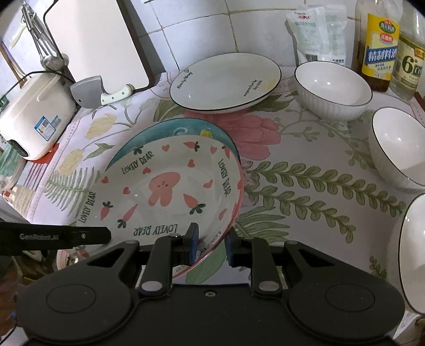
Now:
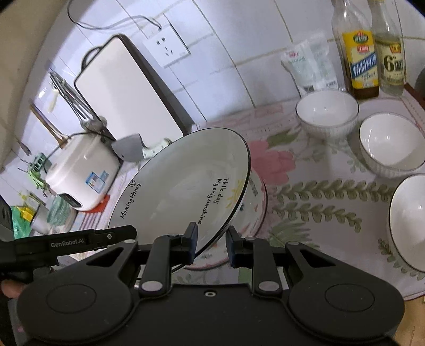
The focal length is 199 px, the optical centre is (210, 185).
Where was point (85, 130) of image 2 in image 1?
[44, 69]
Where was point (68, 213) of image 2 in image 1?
[17, 162]
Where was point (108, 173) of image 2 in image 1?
[61, 118]
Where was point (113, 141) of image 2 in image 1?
[73, 83]
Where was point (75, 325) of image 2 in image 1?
on the gripper
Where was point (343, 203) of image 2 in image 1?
[335, 201]
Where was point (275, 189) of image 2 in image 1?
[250, 164]
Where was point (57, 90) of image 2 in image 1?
[25, 24]
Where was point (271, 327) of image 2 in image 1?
on the gripper
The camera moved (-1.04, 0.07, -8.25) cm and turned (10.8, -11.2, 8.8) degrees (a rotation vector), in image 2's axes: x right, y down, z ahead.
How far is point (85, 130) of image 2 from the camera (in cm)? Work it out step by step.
Same point in image 1: (44, 69)
Lens distortion: too large to triangulate
Depth: about 57.3 cm
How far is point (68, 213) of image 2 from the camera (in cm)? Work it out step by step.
Same point in image 1: (17, 162)
Lens distortion: too large to triangulate
Depth: about 68.4 cm
